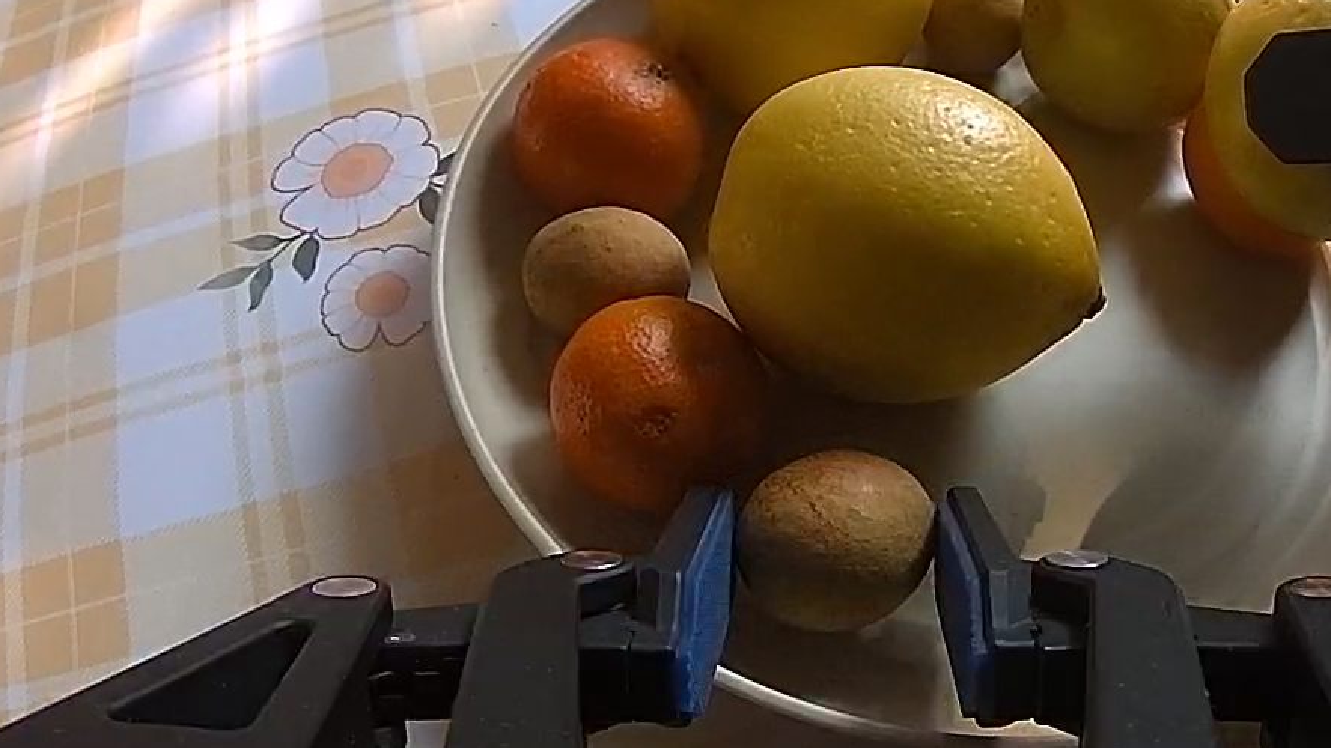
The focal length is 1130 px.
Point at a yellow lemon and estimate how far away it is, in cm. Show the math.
Pixel: (895, 234)
Opposite edges: (732, 313), (1053, 153)
Size in the image = sqrt((1053 - 732)^2 + (313 - 153)^2) = 359 px
Real size ≈ 5.5 cm
Distance = focal length * real size / size in the image = 1130 * 5.5 / 359 = 17.3 cm
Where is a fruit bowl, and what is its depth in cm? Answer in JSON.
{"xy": [1245, 423], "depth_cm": 19.8}
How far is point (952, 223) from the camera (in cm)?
15.9
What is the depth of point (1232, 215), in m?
0.21
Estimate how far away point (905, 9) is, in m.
0.22
